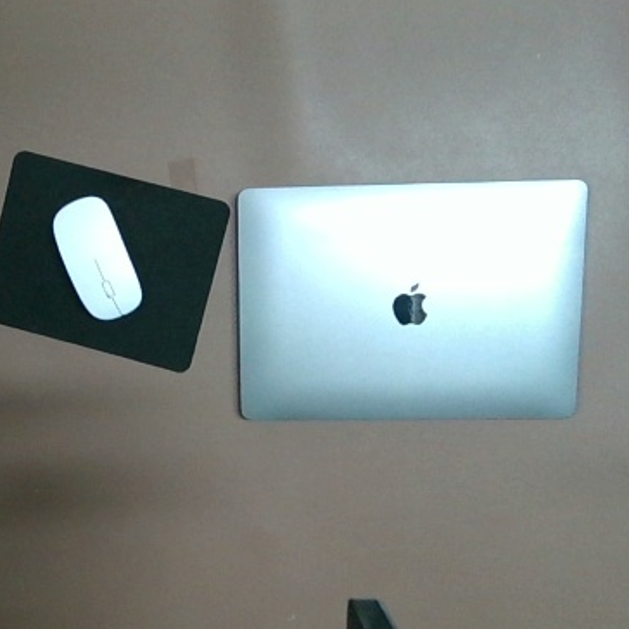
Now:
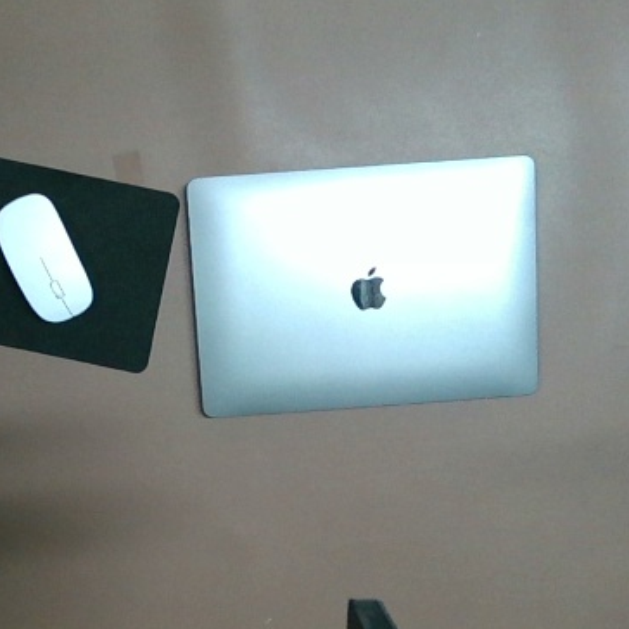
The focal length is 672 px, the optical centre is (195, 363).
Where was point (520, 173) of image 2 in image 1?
[573, 197]
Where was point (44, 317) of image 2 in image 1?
[94, 314]
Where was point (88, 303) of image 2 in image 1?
[137, 303]
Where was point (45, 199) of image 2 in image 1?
[102, 202]
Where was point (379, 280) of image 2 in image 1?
[421, 297]
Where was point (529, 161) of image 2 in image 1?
[582, 185]
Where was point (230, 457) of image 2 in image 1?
[264, 458]
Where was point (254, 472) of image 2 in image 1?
[287, 475]
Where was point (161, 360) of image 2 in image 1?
[203, 362]
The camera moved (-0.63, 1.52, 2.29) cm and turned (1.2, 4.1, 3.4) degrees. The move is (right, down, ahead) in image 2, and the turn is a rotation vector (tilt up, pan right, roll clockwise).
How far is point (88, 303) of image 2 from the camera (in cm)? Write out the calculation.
Match in image 1: (137, 303)
Lens distortion: small
Without the rotation = (137, 303) rotated by (-1.2, -4.1, -3.4) degrees = (85, 322)
Disparity in y = 322 − 303 = 19 px
Pixels from centre = 322 − 363 = -41 px
Depth = (focal length × move down − pixels from centre × move ahead) ÷ disparity = (672 × 1.52 − (-41) × 2.29) ÷ 19 = (1021.44 − (-93.89)) ÷ 19 = 1115.33 ÷ 19 = 58.7 cm
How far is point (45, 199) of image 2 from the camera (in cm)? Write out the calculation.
Match in image 1: (102, 202)
Lens distortion: small
Without the rotation = (102, 202) rotated by (-1.2, -4.1, -3.4) degrees = (44, 222)
Disparity in y = 222 − 199 = 23 px
Pixels from centre = 222 − 363 = -141 px
Depth = (focal length × move down − pixels from centre × move ahead) ÷ disparity = (672 × 1.52 − (-141) × 2.29) ÷ 23 = (1021.44 − (-322.89)) ÷ 23 = 1344.33 ÷ 23 = 58.4 cm
